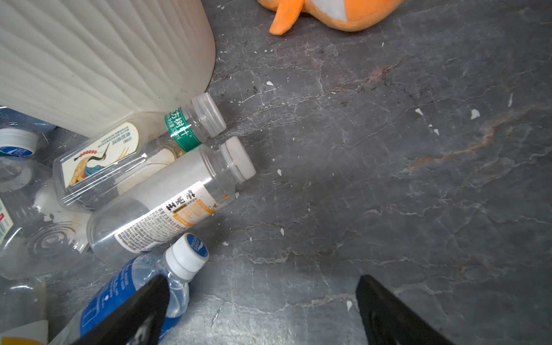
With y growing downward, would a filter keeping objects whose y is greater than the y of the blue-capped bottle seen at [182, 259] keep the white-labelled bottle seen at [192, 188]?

No

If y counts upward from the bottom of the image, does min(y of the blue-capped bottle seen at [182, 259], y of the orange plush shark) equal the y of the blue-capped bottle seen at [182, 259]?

Yes

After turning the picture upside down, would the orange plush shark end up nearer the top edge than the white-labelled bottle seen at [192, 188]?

No

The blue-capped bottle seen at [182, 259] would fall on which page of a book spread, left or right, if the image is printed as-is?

Left

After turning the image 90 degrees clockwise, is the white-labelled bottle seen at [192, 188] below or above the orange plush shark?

Above

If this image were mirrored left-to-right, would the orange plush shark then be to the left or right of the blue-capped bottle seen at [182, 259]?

Left

